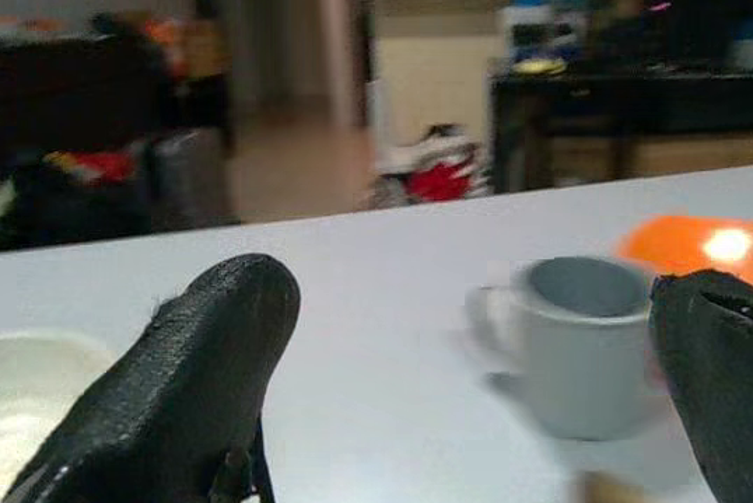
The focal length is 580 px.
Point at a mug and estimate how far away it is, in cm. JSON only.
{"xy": [581, 343], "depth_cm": 29.1}
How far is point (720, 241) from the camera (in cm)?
45.1
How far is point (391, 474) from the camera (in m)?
0.30
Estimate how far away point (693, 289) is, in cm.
8.8
